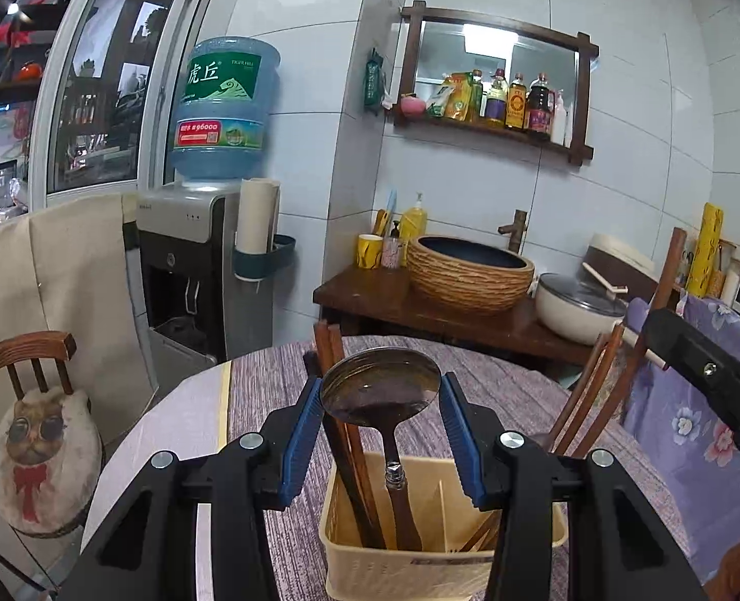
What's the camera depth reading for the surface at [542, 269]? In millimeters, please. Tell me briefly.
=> 1059 mm from the camera.
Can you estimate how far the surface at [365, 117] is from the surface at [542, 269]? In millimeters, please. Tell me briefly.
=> 831 mm
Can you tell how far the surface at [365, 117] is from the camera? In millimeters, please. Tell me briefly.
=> Maybe 871 mm.
